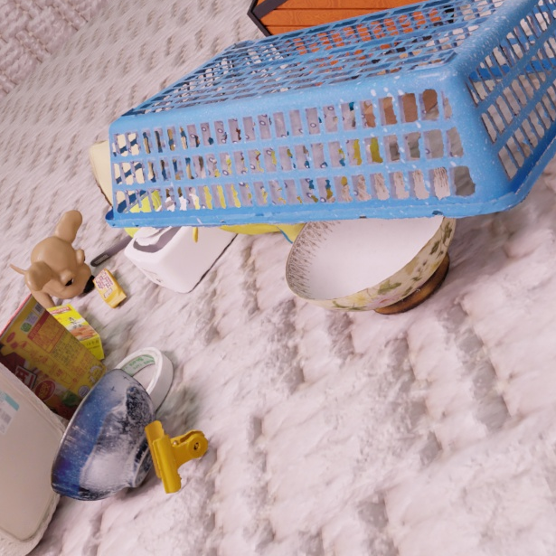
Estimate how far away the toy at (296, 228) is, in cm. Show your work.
Endpoints: (196, 240), (377, 140)
True size ≈ 19.7 cm
Size in the image = √((377 - 196)² + (240 - 140)²) = 207 px
Focal length ≈ 830 px
Depth = focal length × true size / size in the image = 830 × 19.7 / 207 = 79.0 cm
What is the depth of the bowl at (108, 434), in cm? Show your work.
Endpoints: (106, 372), (106, 498)
True size ≈ 10.4 cm
Size in the image = 498 - 372 = 126 px
Depth = focal length × true size / size in the image = 830 × 10.4 / 126 = 68.5 cm
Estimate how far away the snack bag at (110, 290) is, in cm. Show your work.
Endpoints: (99, 272), (120, 304)
True size ≈ 4.6 cm
Size in the image = √((120 - 99)² + (304 - 272)²) = 38 px
Depth = focal length × true size / size in the image = 830 × 4.6 / 38 = 100.5 cm
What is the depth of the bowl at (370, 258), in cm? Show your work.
Endpoints: (284, 269), (450, 262)
True size ≈ 12.4 cm
Size in the image = √((450 - 284)² + (269 - 262)²) = 166 px
Depth = focal length × true size / size in the image = 830 × 12.4 / 166 = 62.0 cm
